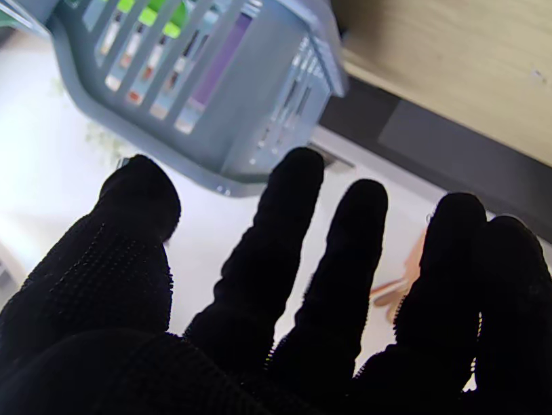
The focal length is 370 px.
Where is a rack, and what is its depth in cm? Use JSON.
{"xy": [246, 70], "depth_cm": 24.4}
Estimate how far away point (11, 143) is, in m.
0.891
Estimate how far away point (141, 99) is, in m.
0.247
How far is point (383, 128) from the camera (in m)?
0.615
